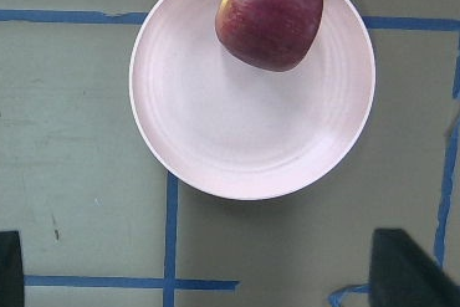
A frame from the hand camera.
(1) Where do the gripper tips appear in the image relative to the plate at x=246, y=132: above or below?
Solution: Below.
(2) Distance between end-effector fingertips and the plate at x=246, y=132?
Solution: Approx. 34.3 centimeters.
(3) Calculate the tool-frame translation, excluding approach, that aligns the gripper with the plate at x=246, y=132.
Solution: Right 6.1 centimeters / down 5.4 centimeters.
